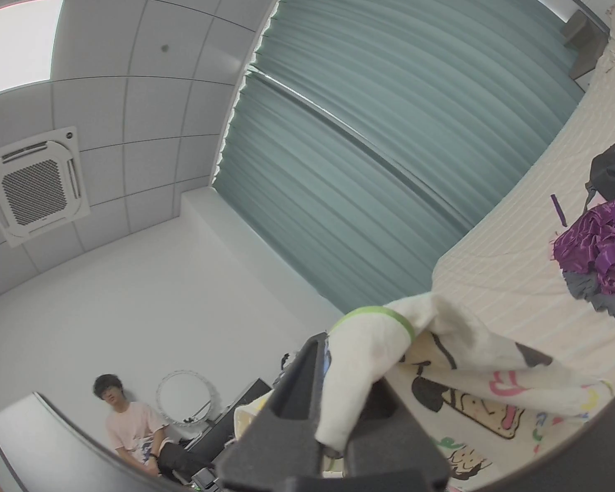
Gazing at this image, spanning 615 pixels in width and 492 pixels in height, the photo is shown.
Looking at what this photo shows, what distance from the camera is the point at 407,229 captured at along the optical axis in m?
1.638

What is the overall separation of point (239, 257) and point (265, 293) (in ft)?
1.571

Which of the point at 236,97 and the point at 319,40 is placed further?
the point at 236,97

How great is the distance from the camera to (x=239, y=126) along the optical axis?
2.146 meters

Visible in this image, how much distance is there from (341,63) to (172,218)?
106.48 inches

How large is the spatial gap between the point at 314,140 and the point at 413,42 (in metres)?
1.116

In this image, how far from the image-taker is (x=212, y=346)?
1.953m

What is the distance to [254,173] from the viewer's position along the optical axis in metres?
2.284

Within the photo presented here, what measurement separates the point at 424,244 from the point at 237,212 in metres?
2.200

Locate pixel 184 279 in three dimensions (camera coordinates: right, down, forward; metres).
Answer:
(-1.375, 0.390, 2.248)

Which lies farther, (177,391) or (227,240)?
(227,240)

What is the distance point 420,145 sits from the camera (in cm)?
130.1

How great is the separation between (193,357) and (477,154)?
2861 millimetres

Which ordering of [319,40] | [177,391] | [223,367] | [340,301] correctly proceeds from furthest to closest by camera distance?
[340,301], [223,367], [177,391], [319,40]

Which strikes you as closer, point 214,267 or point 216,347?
point 216,347

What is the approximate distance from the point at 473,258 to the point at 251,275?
1.977 meters

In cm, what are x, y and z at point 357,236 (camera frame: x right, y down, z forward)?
(45.3, -8.6, 192.2)

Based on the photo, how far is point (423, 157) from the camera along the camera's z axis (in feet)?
4.345

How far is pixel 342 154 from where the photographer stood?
1.660 metres

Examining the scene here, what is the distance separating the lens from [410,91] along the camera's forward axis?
3.837ft

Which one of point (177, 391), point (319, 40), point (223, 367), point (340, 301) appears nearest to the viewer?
point (319, 40)

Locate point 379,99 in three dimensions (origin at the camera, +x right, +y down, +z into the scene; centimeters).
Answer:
(51.8, -107.3, 131.1)

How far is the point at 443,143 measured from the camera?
1.207 meters
